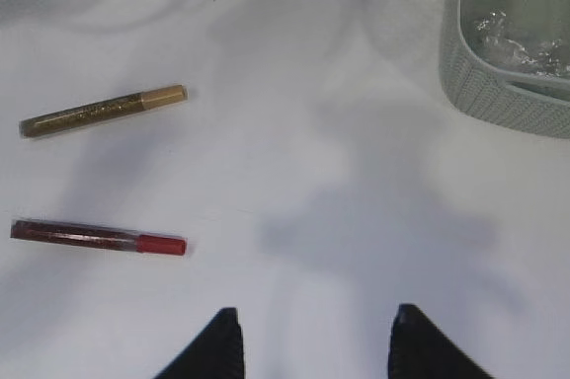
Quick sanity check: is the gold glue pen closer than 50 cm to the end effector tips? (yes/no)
yes
